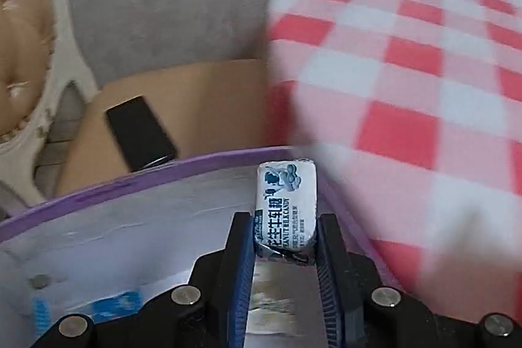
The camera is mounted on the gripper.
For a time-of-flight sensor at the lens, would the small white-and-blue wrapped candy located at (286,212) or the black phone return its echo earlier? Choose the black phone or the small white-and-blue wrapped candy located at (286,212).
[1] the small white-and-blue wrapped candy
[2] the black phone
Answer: [1] the small white-and-blue wrapped candy
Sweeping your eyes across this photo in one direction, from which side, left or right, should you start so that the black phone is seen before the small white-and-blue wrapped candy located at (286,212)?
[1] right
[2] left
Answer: [2] left
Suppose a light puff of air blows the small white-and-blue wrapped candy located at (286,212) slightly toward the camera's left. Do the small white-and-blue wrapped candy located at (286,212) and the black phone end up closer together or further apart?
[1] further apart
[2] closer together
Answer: [2] closer together
